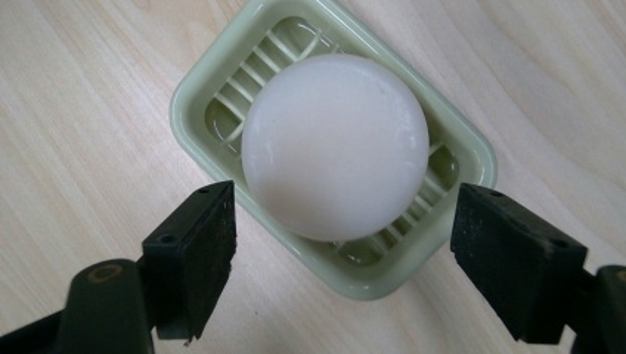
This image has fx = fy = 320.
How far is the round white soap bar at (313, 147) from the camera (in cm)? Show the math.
Real span ≈ 6.2 cm
Opposite edges: (242, 147), (427, 147)
Apparent span = 427 - 242 = 185 px
Distance = focal length · real span / apparent span = 320 · 6.2 / 185 = 10.7 cm
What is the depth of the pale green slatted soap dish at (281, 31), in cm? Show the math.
Real span ≈ 12.0 cm
Opposite edges: (218, 39), (442, 242)
Apparent span = √((442 - 218)² + (242 - 39)²) = 302 px
Distance = focal length · real span / apparent span = 320 · 12.0 / 302 = 12.7 cm
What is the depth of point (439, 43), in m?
0.15
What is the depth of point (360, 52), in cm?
12.8
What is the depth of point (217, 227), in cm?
8.0
